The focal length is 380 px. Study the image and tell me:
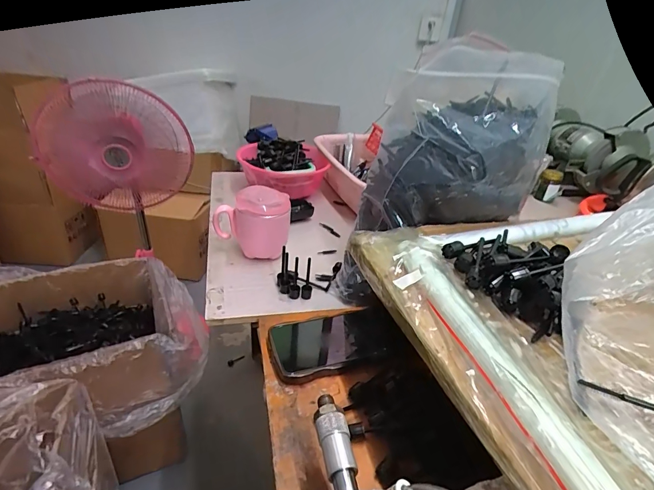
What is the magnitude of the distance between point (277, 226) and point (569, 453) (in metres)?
0.43

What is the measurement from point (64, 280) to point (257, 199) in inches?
27.85

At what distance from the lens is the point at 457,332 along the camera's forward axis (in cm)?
27.1

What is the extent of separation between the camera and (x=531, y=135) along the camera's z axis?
1.328 feet

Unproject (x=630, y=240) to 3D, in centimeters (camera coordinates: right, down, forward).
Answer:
(21.5, -0.3, 26.8)

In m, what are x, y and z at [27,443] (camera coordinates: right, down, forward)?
(-0.428, 0.283, 0.539)

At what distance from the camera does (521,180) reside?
426 millimetres

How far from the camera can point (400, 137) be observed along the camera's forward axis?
0.47 meters

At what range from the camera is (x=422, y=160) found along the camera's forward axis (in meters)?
0.43

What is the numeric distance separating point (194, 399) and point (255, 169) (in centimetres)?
83.8

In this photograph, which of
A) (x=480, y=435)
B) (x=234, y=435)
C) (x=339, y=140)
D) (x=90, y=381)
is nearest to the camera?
(x=480, y=435)

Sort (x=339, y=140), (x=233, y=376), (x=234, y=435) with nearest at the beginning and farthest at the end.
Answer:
(x=339, y=140), (x=234, y=435), (x=233, y=376)

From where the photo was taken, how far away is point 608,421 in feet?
0.73

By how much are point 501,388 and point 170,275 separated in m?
1.02

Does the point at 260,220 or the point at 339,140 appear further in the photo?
the point at 339,140

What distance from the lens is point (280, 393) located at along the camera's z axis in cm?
38.3

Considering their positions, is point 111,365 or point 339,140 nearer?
point 111,365

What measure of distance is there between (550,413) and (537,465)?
0.095 ft

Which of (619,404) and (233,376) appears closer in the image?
(619,404)

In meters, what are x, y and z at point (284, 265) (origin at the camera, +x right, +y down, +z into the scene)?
(-0.060, 0.029, 0.532)

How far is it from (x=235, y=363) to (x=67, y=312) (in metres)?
0.53

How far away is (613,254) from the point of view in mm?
257

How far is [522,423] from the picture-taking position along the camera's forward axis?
0.683ft
